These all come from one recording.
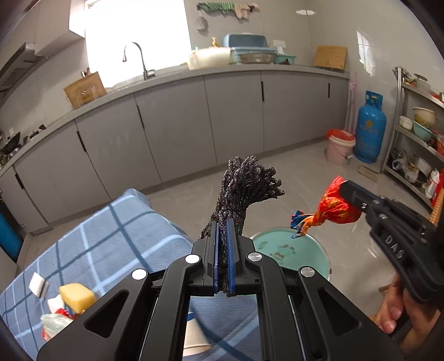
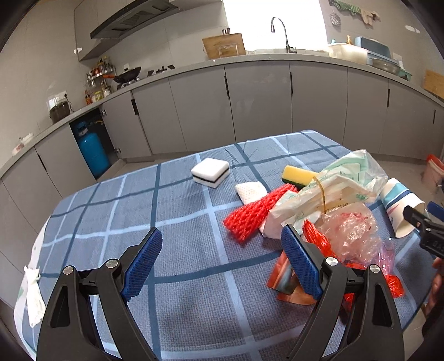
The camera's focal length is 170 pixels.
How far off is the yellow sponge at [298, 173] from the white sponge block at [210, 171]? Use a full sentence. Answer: The real-world distance between the white sponge block at [210, 171] and the yellow sponge at [298, 173] is approximately 0.153 metres.
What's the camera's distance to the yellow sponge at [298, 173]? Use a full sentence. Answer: The yellow sponge at [298, 173] lies at roughly 0.248 metres from the camera.
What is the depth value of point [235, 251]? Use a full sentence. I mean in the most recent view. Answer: Point [235, 251] has a depth from the camera of 0.211 metres.
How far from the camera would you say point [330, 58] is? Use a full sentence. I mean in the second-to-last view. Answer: The scene depth at point [330, 58] is 1.243 metres.
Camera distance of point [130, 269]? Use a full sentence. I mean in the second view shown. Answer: Point [130, 269] has a depth from the camera of 0.066 metres.
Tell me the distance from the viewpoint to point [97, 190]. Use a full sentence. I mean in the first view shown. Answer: Point [97, 190] is at a depth of 1.008 metres.
